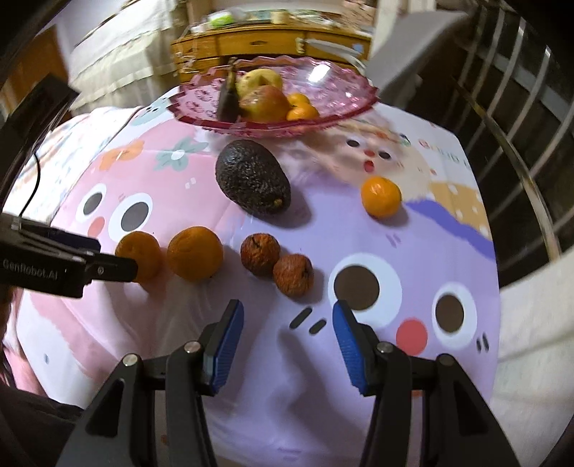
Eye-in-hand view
Question: Suppose the small lone mandarin at (381, 197) and the dark pebbly avocado swapped positions. From the camera's view, which side of the dark pebbly avocado would the small lone mandarin at (381, 197) sit on, right or left?
Answer: Left.

Question: If this photo were rotated 180 degrees, which side of the small lone mandarin at (381, 197) would the dark pebbly avocado be on: left or right?
Answer: Right.

